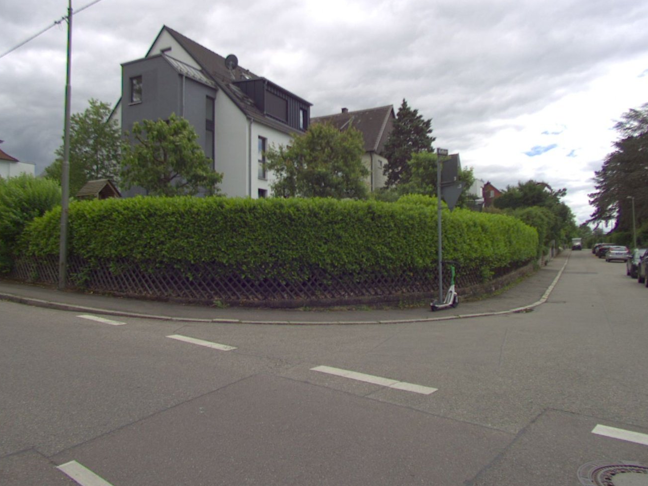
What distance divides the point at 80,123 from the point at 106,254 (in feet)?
56.2

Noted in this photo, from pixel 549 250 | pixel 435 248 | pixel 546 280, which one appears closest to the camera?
pixel 435 248

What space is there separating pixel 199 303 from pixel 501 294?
10.5 meters

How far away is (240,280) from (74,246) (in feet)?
16.0

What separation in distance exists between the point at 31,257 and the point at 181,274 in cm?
634

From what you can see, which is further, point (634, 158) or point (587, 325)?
point (634, 158)

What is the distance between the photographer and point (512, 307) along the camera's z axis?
13.8 meters

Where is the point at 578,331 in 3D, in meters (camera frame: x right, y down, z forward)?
(4.86, 1.65, 9.82)

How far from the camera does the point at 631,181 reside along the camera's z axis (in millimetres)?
62925

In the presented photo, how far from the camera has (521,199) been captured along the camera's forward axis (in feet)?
206

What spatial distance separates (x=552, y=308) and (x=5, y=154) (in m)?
56.8

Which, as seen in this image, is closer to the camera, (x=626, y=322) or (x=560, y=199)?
(x=626, y=322)

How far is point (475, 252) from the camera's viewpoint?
48.0 feet

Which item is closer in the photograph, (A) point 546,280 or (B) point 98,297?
(B) point 98,297

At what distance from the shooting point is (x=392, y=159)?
39993 mm

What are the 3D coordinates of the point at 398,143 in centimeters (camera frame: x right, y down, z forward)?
(569, -746, 3844)

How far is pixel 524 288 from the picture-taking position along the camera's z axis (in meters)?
20.2

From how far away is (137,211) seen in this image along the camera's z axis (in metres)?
11.5

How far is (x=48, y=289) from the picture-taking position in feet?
42.4

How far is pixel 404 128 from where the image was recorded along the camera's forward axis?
126ft

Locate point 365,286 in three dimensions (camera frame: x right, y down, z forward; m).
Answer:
(0.98, 1.01, 12.01)

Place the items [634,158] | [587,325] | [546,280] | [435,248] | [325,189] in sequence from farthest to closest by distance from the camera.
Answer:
1. [634,158]
2. [546,280]
3. [325,189]
4. [435,248]
5. [587,325]

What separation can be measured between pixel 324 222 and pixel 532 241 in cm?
1895
